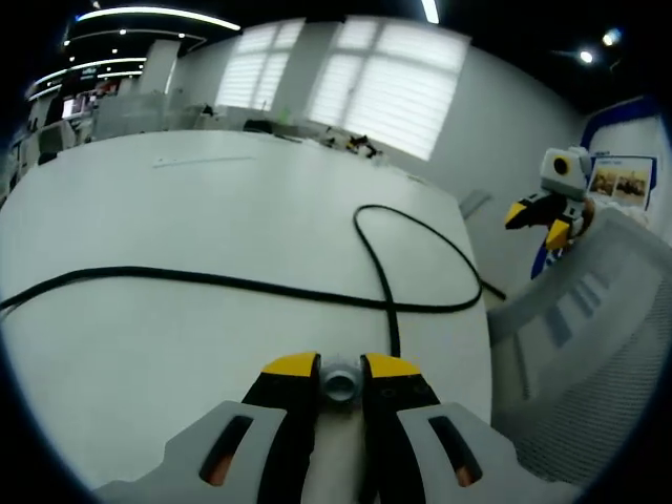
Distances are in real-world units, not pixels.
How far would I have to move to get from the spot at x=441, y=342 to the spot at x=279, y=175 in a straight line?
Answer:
About 41.2 cm, straight-line.
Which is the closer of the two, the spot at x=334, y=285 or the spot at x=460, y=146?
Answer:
The spot at x=334, y=285 is in front.
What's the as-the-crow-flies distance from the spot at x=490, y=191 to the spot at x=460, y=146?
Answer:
Roughly 59.1 cm in a straight line.
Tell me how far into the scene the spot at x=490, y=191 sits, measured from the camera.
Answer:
It's about 194.6 cm away.
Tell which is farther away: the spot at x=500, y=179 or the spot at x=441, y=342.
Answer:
The spot at x=500, y=179 is deeper.
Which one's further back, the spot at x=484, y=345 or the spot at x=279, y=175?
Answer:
The spot at x=279, y=175, by depth.
